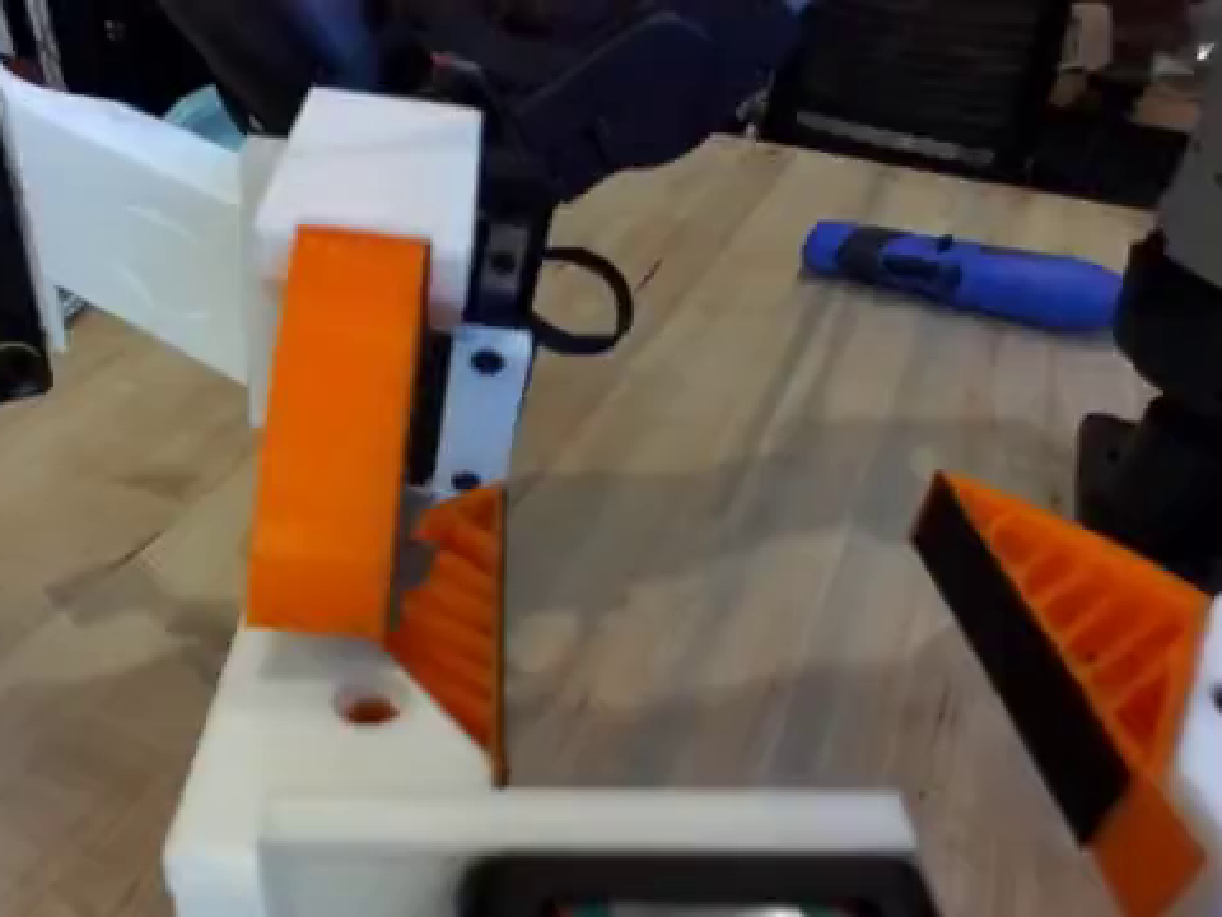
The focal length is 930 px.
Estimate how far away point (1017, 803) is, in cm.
32.8
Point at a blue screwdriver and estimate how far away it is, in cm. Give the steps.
Position in the image: (1047, 291)
Opposite edges: (954, 307), (966, 242)
Size in pixels = √((966 - 954)² + (307 - 242)²) = 66 px
Actual size ≈ 4.3 cm
Depth = focal length × actual size / size in pixels = 930 × 4.3 / 66 = 60.6 cm
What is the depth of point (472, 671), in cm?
11.4
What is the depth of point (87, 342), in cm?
56.4
